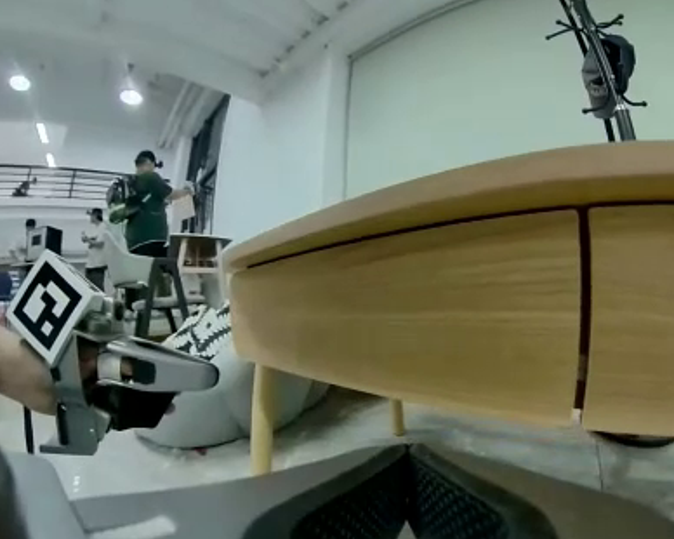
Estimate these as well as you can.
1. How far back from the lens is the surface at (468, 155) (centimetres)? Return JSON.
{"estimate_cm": 136.2}
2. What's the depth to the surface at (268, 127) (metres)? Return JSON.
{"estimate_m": 2.784}
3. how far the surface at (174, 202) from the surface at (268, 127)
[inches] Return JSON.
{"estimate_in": 47.7}
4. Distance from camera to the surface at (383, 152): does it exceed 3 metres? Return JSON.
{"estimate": false}
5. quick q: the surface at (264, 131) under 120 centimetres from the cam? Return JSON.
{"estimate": false}
